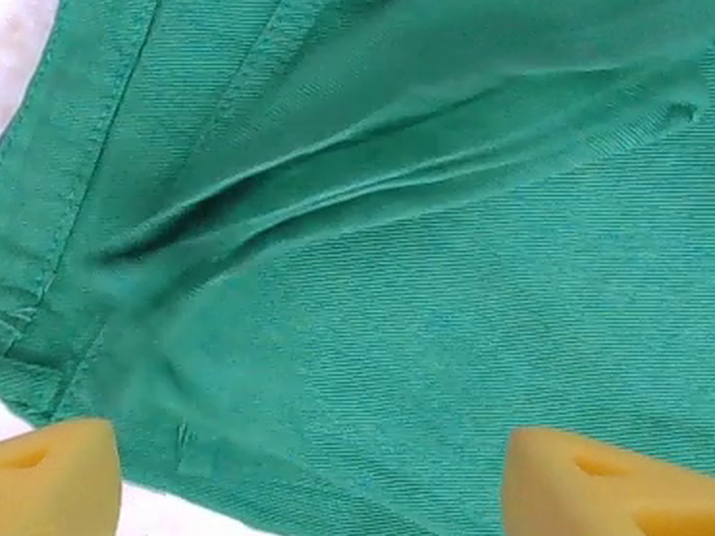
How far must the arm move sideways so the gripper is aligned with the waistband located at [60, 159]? Left: 9.0 centimeters.
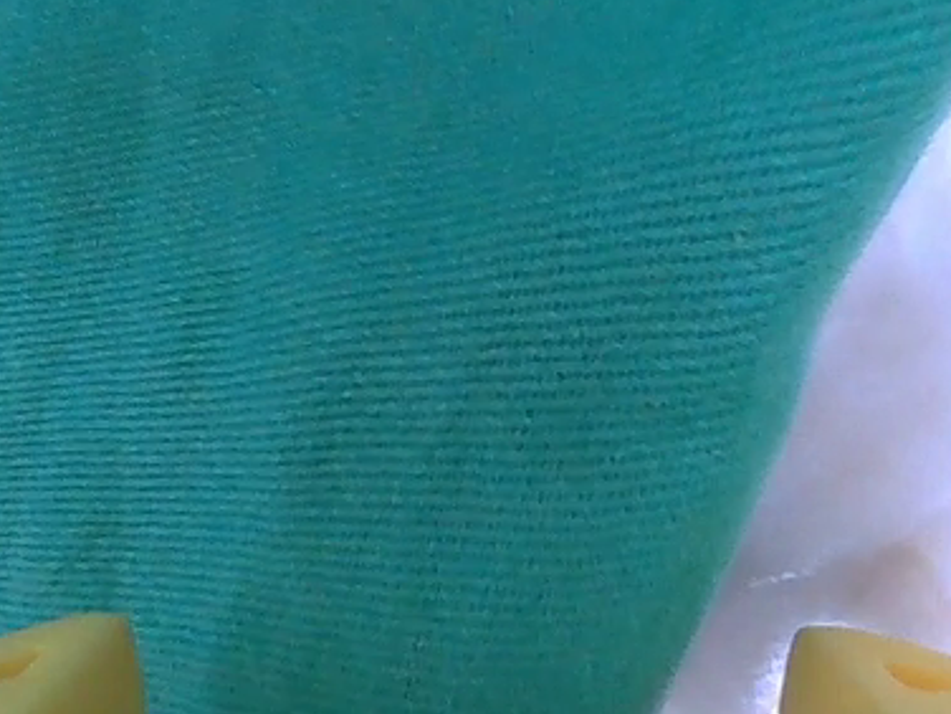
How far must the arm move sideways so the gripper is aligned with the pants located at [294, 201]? Left: 1.9 centimeters.
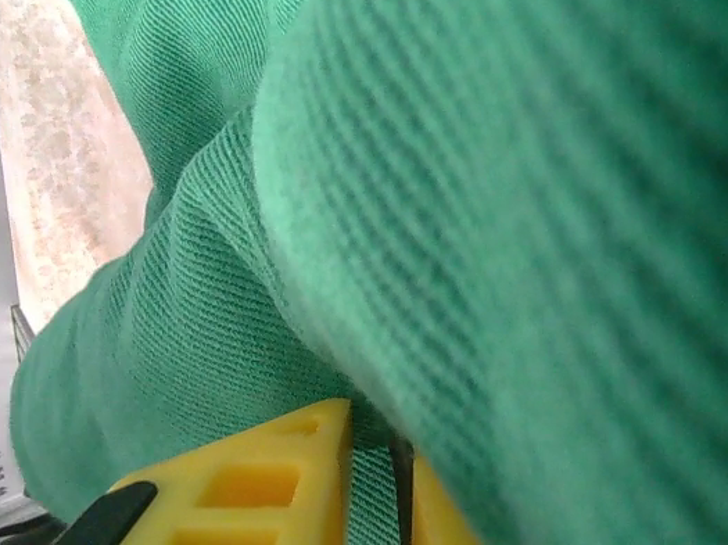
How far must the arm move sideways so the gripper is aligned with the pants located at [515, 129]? Right: 1.5 centimeters.
